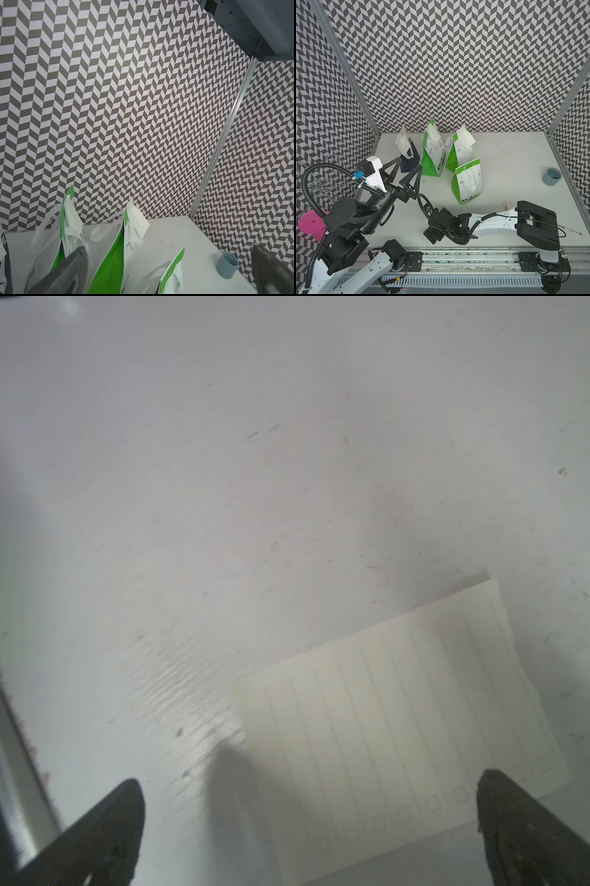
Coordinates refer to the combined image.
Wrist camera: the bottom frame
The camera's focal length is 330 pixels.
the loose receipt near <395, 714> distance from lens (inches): 5
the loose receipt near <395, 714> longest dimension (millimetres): 101
